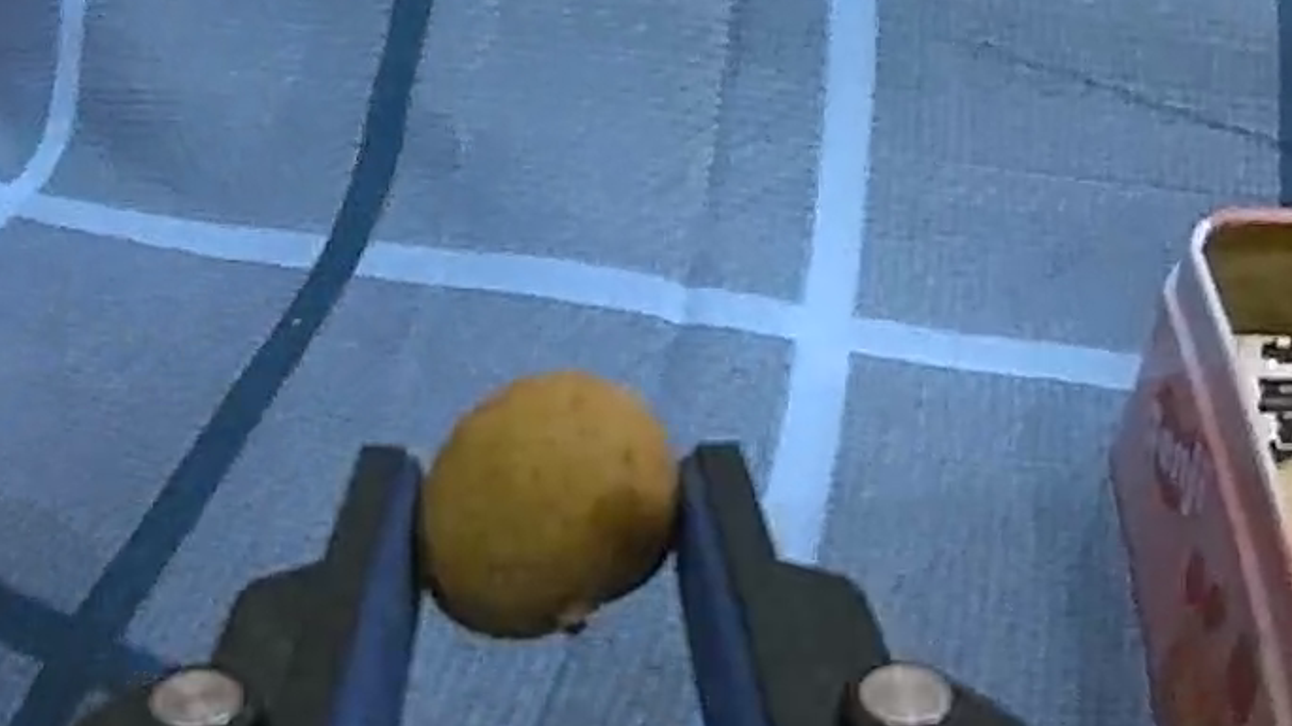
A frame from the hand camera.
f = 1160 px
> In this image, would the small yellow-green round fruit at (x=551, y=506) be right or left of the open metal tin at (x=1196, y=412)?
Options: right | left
left
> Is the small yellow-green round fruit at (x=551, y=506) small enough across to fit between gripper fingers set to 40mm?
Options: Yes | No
Yes
